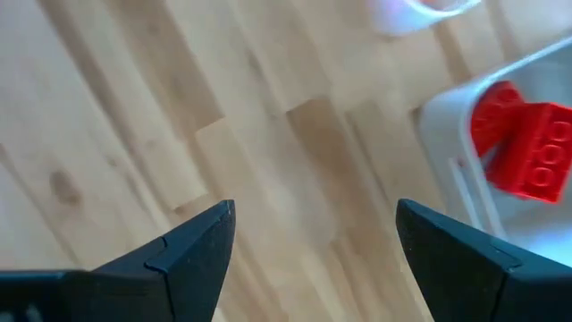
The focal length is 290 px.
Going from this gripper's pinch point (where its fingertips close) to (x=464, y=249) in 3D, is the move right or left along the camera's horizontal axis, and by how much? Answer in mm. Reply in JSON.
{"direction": "right", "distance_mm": 31}

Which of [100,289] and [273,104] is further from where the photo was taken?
[273,104]

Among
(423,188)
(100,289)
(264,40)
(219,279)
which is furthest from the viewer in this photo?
(423,188)

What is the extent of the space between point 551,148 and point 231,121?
0.23m

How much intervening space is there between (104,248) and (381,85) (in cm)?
27.5

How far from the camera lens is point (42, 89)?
0.23 metres

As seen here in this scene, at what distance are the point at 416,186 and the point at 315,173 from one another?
0.09 m

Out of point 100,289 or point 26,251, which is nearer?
point 100,289

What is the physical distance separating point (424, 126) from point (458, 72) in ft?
0.16

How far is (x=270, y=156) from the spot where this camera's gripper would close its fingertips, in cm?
13.8

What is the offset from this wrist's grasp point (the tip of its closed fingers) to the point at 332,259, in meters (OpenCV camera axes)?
(0.026, 0.069, 0.148)

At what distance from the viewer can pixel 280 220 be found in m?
0.25

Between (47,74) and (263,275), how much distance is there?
242 millimetres

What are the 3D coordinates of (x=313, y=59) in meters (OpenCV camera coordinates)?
(0.017, -0.081, 0.231)

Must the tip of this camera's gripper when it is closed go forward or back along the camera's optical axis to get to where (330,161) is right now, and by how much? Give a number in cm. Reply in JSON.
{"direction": "forward", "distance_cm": 13.4}

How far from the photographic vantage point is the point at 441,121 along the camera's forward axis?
0.678ft

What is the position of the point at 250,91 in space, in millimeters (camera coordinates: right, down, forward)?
(-33, -56, 234)

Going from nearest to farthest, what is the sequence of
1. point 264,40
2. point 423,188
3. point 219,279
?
point 219,279 < point 264,40 < point 423,188

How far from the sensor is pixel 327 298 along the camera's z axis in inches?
10.35

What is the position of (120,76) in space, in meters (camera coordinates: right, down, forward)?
(-0.138, -0.068, 0.230)

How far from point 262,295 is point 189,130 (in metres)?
0.16

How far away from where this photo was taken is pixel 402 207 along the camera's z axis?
0.10 meters

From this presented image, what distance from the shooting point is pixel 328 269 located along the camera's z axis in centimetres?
25.9

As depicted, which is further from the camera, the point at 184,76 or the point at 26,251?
the point at 26,251

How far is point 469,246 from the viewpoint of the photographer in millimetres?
69

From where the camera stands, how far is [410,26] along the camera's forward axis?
8.93 inches

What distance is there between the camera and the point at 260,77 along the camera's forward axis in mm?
232
